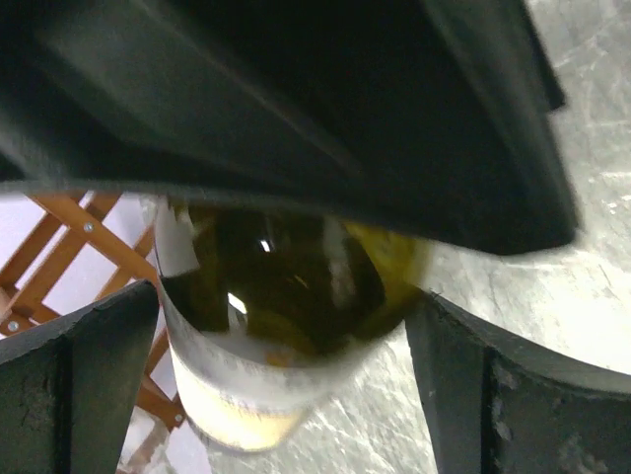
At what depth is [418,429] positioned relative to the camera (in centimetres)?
32.6

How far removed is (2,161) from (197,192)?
3.1 cm

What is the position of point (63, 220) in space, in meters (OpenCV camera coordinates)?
(-0.221, -0.014, 0.362)

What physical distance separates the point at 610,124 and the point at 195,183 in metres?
0.219

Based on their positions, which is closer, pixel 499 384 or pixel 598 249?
pixel 499 384

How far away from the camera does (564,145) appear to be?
223mm

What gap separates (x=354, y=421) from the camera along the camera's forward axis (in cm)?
38.0

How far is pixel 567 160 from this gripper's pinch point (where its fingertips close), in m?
0.170

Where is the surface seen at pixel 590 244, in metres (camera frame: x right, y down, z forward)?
(0.140, 0.004, 0.222)

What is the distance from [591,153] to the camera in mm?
215

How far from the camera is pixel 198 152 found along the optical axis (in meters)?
0.063

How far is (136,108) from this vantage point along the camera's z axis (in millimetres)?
59

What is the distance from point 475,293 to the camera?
27.3cm

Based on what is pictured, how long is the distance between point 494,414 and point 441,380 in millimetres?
30

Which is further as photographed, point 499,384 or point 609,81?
point 609,81

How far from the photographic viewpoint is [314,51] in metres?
0.050

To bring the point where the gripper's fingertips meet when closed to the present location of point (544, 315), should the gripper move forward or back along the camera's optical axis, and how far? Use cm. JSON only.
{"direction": "forward", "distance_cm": 9.5}

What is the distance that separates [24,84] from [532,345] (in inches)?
4.11

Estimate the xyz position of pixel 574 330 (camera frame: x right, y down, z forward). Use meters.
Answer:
(0.140, 0.050, 0.234)

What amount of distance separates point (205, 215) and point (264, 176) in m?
0.042

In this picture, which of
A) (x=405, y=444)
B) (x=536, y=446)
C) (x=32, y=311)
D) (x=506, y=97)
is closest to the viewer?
(x=506, y=97)

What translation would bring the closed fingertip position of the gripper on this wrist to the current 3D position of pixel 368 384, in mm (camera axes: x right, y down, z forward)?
(56, 106, 211)

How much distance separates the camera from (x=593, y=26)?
8.14 inches

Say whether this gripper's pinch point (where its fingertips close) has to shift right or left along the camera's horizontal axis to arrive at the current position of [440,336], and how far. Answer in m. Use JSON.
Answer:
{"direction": "right", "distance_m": 0.045}

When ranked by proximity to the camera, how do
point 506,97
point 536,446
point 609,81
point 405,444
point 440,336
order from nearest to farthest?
point 506,97 → point 536,446 → point 440,336 → point 609,81 → point 405,444

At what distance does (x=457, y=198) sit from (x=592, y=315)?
21.0 centimetres
